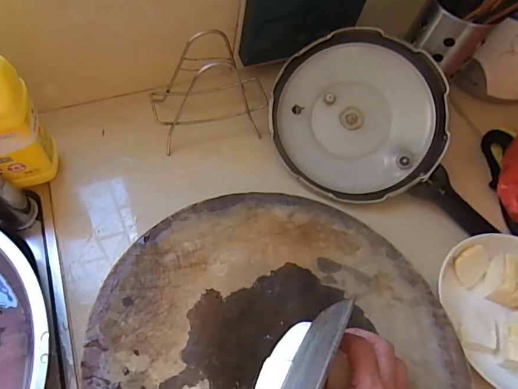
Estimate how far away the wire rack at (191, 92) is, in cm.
56.0
